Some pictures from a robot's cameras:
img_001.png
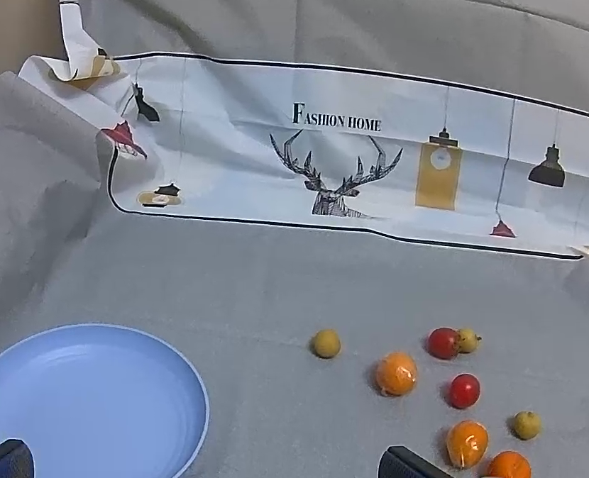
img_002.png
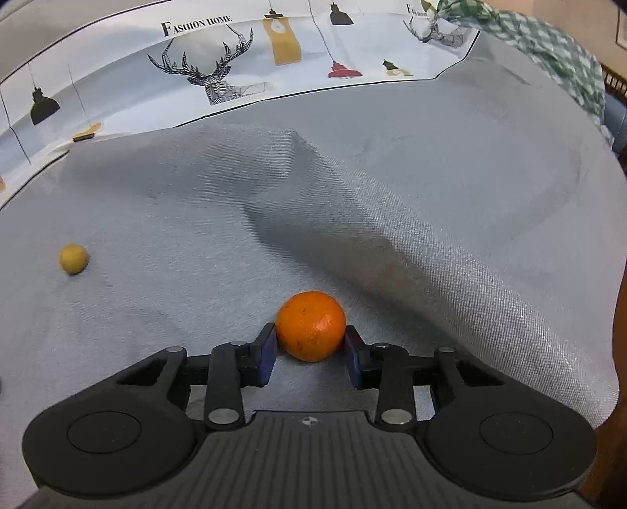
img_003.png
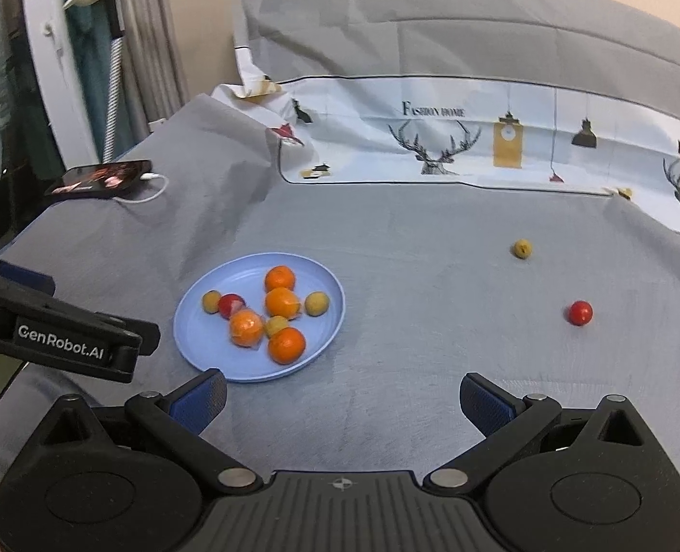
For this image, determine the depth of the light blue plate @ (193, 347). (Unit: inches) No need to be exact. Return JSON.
{"estimate_in": 15}

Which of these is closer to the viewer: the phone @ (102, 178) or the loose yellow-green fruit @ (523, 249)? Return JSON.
{"estimate": "phone"}

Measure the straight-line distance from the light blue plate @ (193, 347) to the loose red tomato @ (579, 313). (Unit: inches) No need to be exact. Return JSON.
{"estimate_in": 18}

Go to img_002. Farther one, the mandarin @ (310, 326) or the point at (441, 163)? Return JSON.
{"estimate": "point at (441, 163)"}

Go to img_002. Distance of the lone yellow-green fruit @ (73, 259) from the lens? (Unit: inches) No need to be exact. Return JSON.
{"estimate_in": 7}

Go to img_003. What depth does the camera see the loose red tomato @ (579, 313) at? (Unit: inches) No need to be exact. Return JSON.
{"estimate_in": 14}

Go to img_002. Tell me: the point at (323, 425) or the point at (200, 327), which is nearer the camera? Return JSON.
{"estimate": "point at (323, 425)"}

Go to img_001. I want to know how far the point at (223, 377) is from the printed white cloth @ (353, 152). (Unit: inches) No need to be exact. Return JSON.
{"estimate_in": 17}

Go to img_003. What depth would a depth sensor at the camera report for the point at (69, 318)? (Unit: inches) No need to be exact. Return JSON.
{"estimate_in": 4}

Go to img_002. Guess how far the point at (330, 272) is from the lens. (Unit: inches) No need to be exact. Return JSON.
{"estimate_in": 7}

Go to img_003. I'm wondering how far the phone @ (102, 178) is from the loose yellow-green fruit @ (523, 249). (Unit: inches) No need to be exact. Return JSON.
{"estimate_in": 23}

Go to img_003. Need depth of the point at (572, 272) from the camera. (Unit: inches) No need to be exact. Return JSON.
{"estimate_in": 17}

